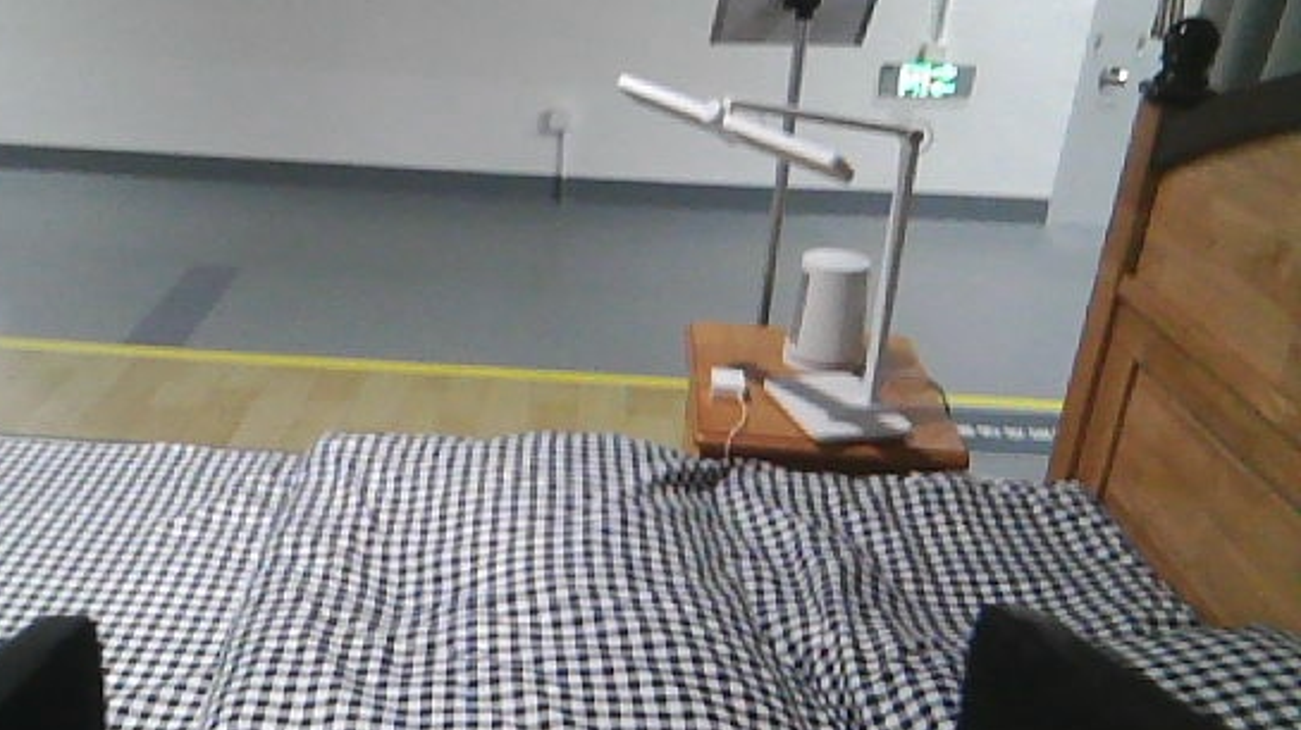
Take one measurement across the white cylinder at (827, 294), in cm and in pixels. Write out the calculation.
Real size ≈ 19.5 cm
Edge pixels: (823, 369), (830, 250)
Apparent size = √((830 - 823)² + (369 - 250)²) = 119 px
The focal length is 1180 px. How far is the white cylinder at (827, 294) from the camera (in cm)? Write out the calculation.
Depth = focal length · real size / apparent size = 1180 · 19.5 / 119 = 193.4 cm
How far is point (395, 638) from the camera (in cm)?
116.4
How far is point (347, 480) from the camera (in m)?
1.44
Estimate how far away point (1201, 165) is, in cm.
130.4
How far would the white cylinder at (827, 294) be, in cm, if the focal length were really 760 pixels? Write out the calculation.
Depth = focal length · real size / apparent size = 760 · 19.5 / 119 = 124.5 cm
